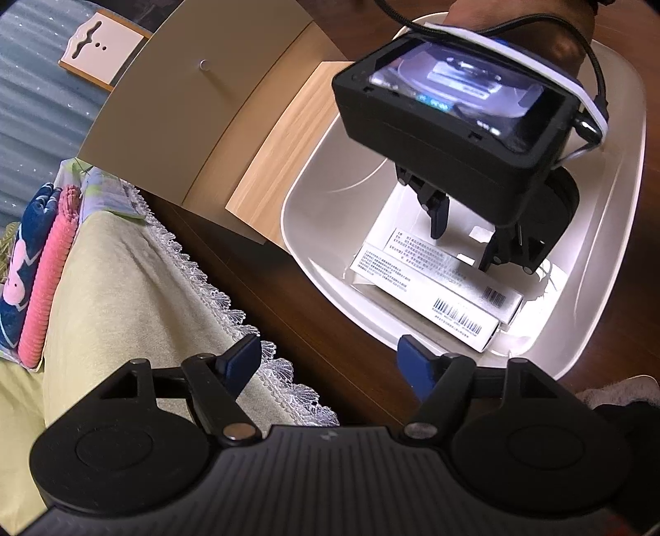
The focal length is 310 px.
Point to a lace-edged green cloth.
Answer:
(123, 280)

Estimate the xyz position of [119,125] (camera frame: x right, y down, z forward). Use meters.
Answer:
(-0.292, -0.197, 0.318)

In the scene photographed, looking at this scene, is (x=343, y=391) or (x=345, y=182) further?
(x=343, y=391)

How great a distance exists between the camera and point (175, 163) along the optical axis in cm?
40.5

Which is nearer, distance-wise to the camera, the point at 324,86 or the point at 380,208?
the point at 380,208

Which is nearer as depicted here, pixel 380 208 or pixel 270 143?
pixel 380 208

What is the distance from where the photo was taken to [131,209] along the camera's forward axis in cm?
81.8

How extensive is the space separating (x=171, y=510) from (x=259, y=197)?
452 millimetres

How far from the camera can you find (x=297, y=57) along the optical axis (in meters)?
0.45

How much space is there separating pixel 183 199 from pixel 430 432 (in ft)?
1.58

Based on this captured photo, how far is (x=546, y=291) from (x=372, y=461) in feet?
0.79

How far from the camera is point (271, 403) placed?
1.136ft

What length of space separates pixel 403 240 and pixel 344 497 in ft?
0.79

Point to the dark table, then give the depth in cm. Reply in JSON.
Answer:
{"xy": [330, 322], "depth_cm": 57.8}

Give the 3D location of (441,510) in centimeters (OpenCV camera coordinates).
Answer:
(1.8, 4.0, 3.9)

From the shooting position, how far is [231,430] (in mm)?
61

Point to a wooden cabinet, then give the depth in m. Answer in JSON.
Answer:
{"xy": [193, 115], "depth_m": 0.387}

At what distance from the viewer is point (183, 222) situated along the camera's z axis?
104.8 centimetres

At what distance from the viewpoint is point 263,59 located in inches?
16.12

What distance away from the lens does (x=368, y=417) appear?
1.581 feet
